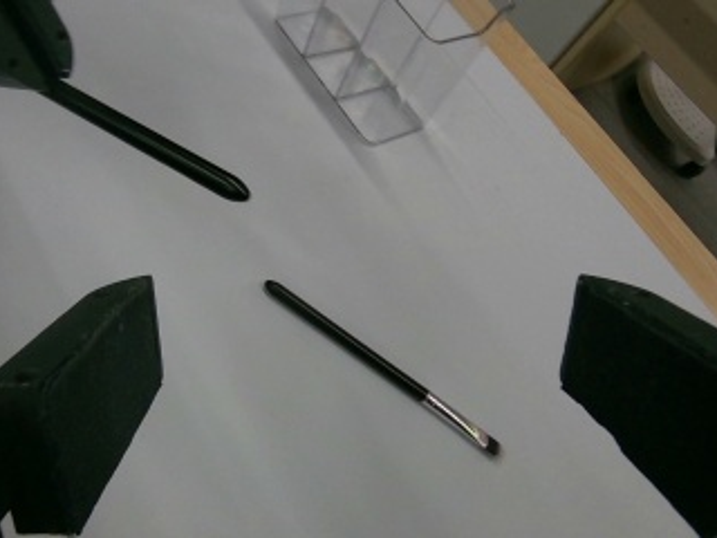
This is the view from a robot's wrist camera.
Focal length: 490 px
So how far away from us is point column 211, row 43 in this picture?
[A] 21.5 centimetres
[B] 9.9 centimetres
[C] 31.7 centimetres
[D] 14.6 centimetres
C
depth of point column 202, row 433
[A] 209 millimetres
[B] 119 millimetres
A
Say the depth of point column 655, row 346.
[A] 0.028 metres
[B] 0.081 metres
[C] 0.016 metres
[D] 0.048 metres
B
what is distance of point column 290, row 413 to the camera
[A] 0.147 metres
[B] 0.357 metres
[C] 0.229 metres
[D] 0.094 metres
C
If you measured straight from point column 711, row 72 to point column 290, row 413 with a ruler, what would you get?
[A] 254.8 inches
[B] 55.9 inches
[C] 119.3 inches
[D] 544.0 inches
B
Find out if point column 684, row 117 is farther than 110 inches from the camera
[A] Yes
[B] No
B
